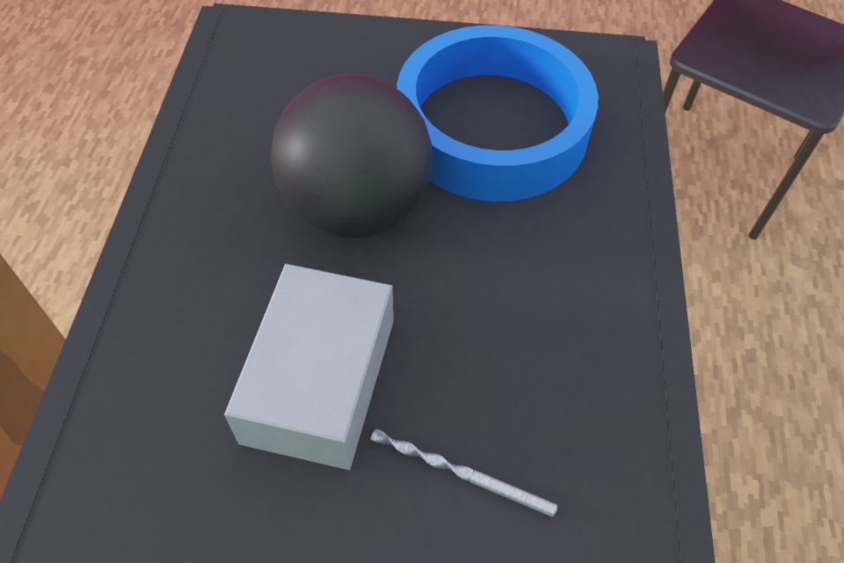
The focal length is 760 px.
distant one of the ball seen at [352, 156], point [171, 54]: point [171, 54]
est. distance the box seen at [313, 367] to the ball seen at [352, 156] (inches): 3.1
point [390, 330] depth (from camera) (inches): 12.1
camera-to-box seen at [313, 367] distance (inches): 10.5
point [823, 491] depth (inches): 71.2
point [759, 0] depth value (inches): 82.7
